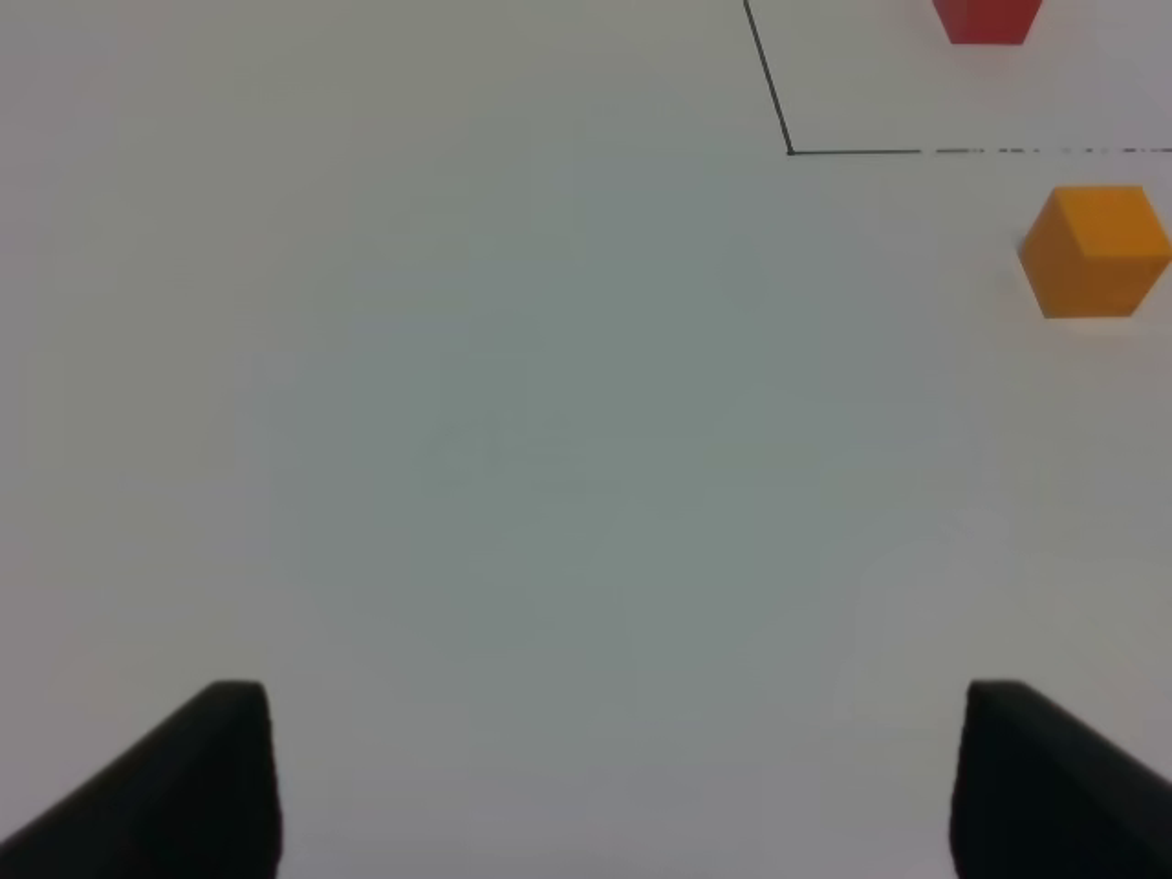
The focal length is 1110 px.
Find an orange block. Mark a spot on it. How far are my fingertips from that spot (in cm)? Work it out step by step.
Where the fingertips would meet: at (626, 717), depth ~ 12.4 cm
Orange block: at (1096, 248), depth ~ 46.0 cm
Ahead = object depth - fingertip depth = 46.0 - 12.4 = 33.6 cm
Right of the fingertips ~ 20.2 cm
Down from the fingertips ~ -11.1 cm
Distance = sqrt(ahead**2 + right**2 + down**2) = sqrt(33.6**2 + 20.2**2 + (-11.1)**2) = 40.7 cm
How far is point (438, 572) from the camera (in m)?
0.38
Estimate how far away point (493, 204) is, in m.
0.51
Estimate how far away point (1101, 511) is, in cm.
42.0
